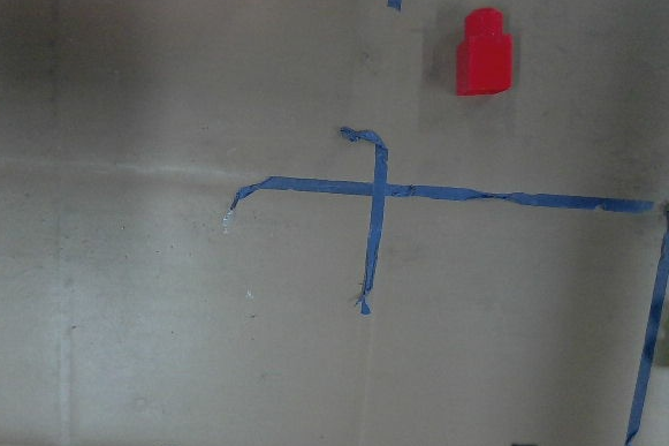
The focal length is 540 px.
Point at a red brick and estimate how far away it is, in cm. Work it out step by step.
Pixel: (483, 54)
Edge pixels: (457, 51), (512, 51)
Apparent span = 512 - 457 = 55 px
Real span ≈ 3.9 cm
Distance from the camera = focal length · real span / apparent span = 540 · 3.9 / 55 = 38.3 cm
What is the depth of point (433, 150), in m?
0.421
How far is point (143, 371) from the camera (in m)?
0.453
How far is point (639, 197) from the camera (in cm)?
42.8
